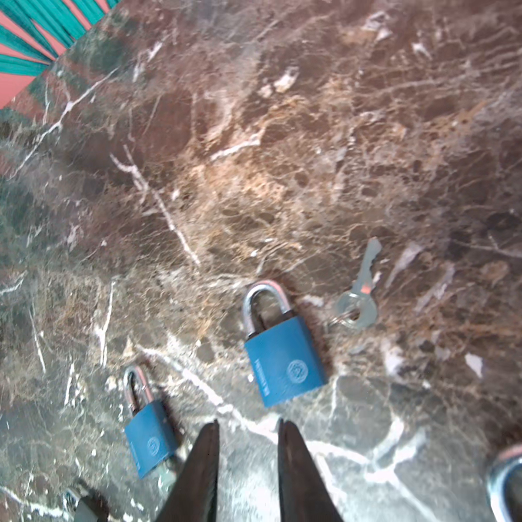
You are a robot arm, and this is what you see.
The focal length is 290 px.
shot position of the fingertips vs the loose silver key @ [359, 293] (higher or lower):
lower
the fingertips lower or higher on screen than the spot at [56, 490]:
higher
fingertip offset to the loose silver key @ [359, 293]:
right by 5.9 centimetres; up by 1.2 centimetres; forward by 6.4 centimetres
